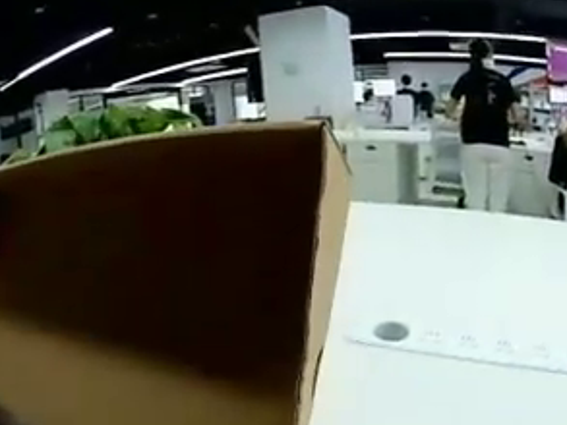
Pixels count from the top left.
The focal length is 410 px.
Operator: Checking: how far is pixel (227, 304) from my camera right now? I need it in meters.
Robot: Pixel (227, 304) sits about 0.166 m away.
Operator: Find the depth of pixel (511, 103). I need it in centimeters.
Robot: That's 234.9 cm.
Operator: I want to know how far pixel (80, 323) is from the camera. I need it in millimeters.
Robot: Somewhere near 201 mm.
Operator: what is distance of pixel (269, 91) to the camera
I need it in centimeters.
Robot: Maybe 546.2 cm.
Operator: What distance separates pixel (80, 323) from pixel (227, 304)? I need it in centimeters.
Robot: That's roughly 9.8 cm.
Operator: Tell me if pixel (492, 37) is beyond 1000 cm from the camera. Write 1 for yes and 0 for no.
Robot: 0
